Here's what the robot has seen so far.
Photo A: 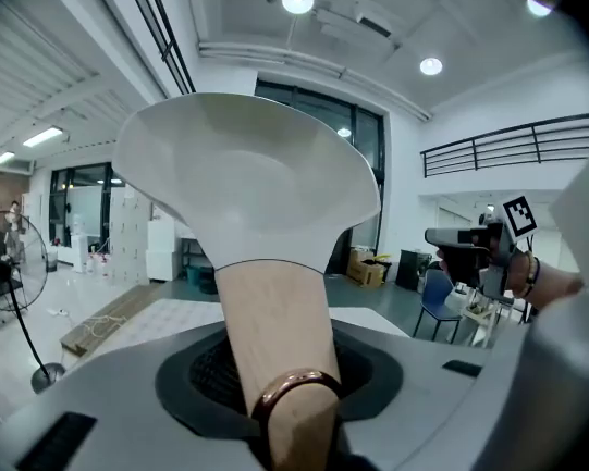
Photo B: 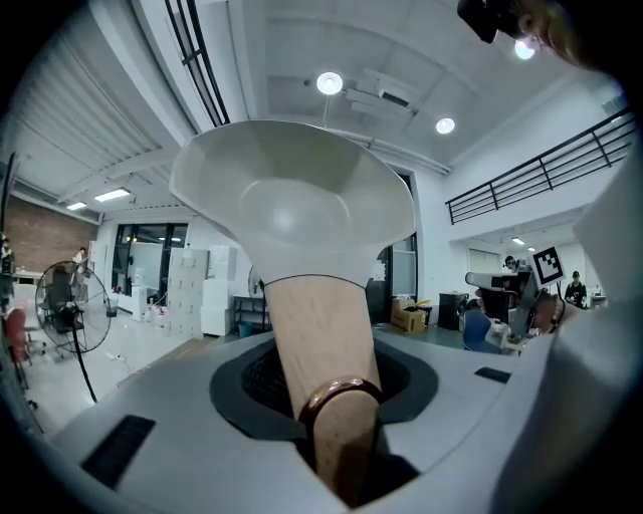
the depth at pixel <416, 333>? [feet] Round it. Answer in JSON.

{"result_ft": 10}

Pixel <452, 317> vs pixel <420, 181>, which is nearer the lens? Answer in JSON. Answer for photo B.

{"result": "pixel <452, 317>"}

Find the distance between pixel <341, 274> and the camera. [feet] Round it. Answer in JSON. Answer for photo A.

{"result_ft": 14}

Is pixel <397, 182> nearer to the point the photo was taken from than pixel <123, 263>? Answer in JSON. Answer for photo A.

{"result": false}

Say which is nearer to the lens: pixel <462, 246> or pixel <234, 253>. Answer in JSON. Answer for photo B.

{"result": "pixel <234, 253>"}

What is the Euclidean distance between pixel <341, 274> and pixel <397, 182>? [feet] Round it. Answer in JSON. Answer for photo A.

{"result_ft": 10}

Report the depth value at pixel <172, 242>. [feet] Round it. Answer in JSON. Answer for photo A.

{"result_ft": 8}

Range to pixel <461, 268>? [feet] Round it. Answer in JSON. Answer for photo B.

{"result_ft": 14}

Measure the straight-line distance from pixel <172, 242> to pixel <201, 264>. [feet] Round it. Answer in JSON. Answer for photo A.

{"result_ft": 3}

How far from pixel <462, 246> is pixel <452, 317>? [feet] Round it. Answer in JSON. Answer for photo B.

{"result_ft": 10}

